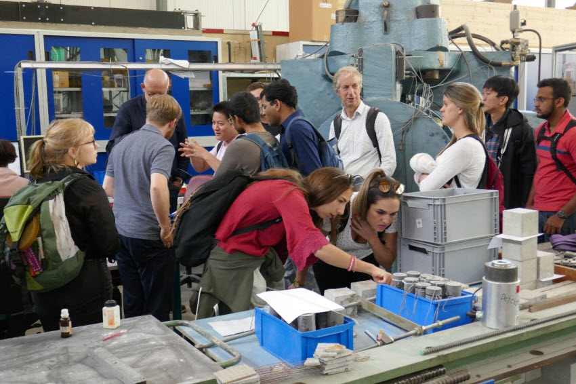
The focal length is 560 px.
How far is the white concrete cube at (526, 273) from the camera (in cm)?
214.6
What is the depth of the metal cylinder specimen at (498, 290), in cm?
177.0
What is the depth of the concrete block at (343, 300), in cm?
195.1
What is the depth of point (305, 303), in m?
1.642
